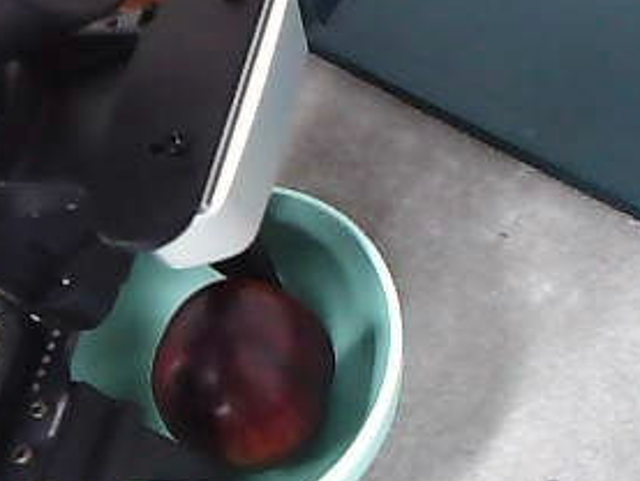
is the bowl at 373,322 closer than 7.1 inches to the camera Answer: nope
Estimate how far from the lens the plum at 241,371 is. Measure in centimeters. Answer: Somewhere near 31.1 centimeters.
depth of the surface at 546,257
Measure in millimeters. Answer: Somewhere near 371 millimeters.
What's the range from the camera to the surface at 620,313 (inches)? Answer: Estimated at 14.0 inches.
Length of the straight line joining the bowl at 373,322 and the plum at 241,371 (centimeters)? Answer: ~4.6 centimeters
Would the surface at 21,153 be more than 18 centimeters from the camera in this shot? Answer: yep
